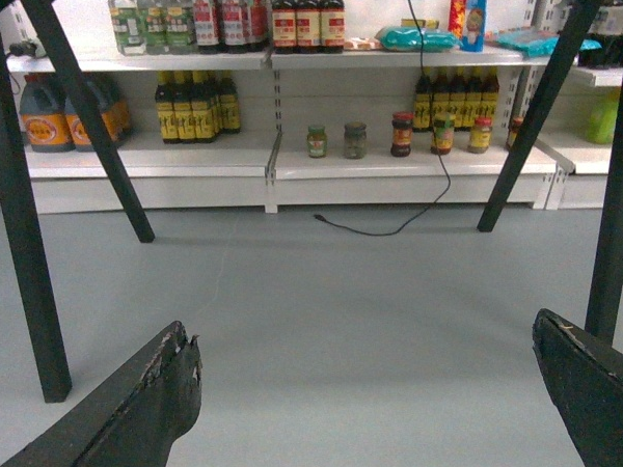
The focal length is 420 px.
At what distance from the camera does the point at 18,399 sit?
79.6 centimetres

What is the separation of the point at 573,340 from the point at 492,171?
53.63 inches

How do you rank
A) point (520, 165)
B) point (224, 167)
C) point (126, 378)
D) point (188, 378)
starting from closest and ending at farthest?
point (126, 378)
point (188, 378)
point (520, 165)
point (224, 167)

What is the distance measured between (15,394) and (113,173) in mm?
540

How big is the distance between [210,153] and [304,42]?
1.583 feet

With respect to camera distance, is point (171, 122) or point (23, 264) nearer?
point (23, 264)

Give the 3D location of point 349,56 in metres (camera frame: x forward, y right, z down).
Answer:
(1.211, 0.108, -0.515)

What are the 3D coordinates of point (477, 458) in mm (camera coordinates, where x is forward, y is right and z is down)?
(678, 273, 372)

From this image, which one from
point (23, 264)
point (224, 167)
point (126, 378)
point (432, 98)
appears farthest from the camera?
point (432, 98)

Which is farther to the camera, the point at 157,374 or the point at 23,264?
the point at 23,264

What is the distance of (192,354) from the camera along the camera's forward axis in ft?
0.357

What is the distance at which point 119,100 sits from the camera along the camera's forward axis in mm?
1546

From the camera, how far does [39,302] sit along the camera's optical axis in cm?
72.8

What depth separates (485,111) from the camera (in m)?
1.578

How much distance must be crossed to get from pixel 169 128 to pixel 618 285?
138.3cm

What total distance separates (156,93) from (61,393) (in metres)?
1.028

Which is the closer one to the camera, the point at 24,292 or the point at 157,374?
the point at 157,374

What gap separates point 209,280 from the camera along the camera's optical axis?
3.636 feet

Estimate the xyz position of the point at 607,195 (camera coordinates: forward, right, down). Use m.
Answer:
(0.739, 0.535, -0.069)

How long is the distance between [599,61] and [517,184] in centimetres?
44.9

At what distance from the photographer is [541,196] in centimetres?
140.2

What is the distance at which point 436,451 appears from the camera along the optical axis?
688 millimetres

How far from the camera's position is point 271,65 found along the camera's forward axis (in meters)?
1.236
